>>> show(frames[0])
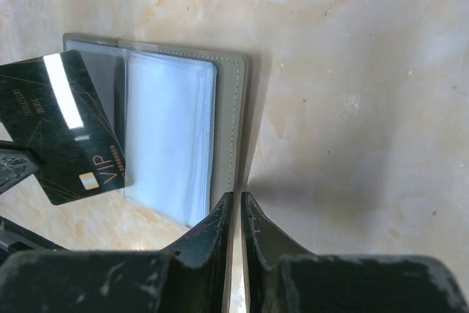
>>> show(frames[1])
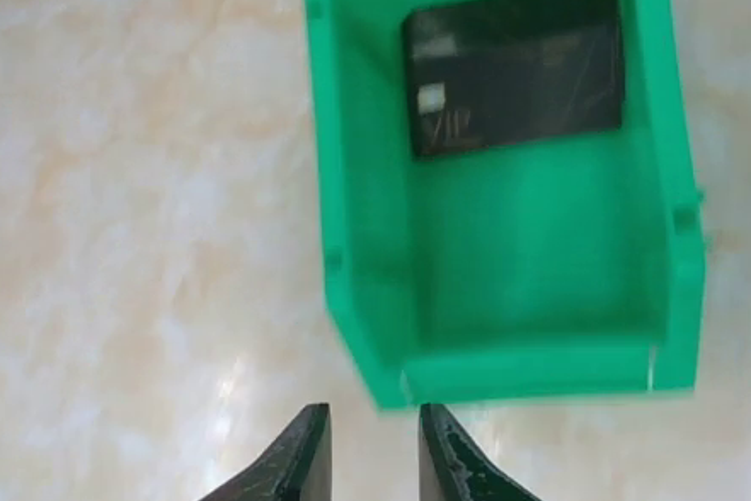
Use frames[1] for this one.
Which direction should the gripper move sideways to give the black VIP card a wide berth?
left
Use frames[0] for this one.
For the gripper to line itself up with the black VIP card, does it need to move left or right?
left
